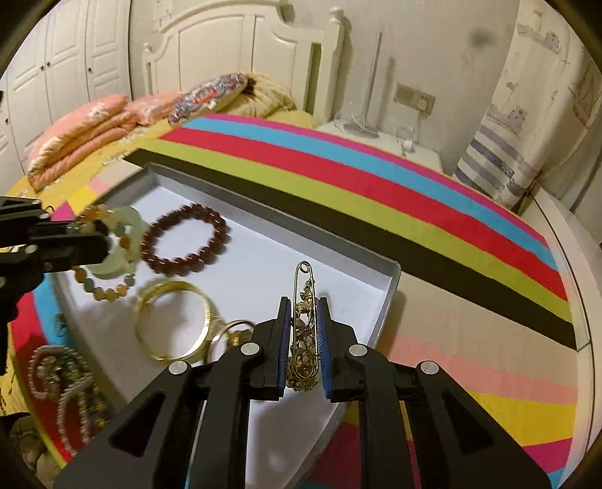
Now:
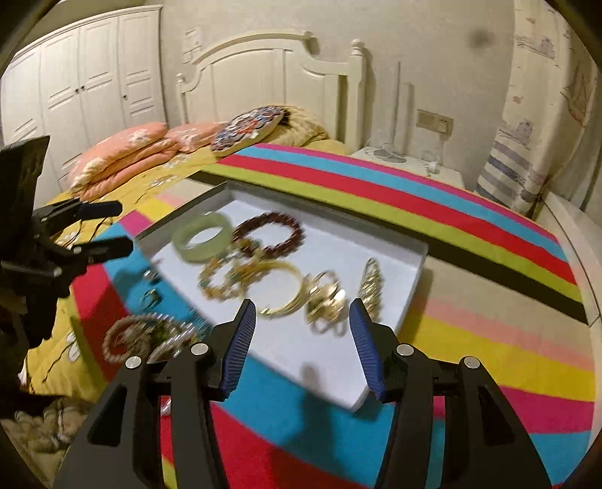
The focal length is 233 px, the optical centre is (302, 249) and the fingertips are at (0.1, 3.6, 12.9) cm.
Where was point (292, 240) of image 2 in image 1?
[211, 247]
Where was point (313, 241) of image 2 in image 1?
[240, 247]
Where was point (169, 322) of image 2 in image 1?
[72, 360]
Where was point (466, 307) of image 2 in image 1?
[443, 340]
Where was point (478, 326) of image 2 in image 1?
[456, 364]
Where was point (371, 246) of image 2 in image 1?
[319, 256]
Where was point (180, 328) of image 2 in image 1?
[82, 369]
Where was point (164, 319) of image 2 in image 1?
[69, 355]
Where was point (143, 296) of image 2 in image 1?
[54, 321]
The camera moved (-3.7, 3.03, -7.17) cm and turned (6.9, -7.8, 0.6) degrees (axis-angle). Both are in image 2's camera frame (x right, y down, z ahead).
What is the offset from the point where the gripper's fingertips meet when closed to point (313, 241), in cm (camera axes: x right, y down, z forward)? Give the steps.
Same point in image 1: (240, 247)
Lens distortion: small
With the camera's turn undone = (240, 247) rotated by (-6.9, 7.8, -0.6) degrees = (273, 275)
Disparity in x = 273 - 313 = -40 px
Pixels from centre = 273 - 302 = -29 px
Depth = (focal length · move right - pixels from centre · move ahead) / disparity = (233 · (-3.7) - (-29) · (-7.17)) / (-40) = (-862.1 - 207.93) / (-40) = -1070.03 / (-40) = 26.8 cm
Right of the camera = (x - centre x) · depth / focal length = (313 - 302) · 26.8 / 233 = 1.3 cm
Down from the camera = (y - centre y) · depth / focal length = (241 - 249) · 26.8 / 233 = -0.9 cm
From the fingertips = (right, down, depth) - fingertips = (1.3, -0.9, 26.8) - (0.1, 3.6, 12.9) = (1.2, -4.5, 13.9) cm
Would the fingertips close on that exact spot? no
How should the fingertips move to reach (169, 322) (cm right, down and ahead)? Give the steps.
Same point in image 1: (72, 360)
Lens distortion: too large to triangulate
Estimated depth ≈ 16.7 cm
Right of the camera ≈ -11.3 cm
Down from the camera ≈ 6.2 cm
From the fingertips = (right, down, depth) - fingertips = (-11.3, 6.2, 16.7) - (0.1, 3.6, 12.9) = (-11.4, 2.6, 3.8) cm
Would the fingertips close on that exact spot? no
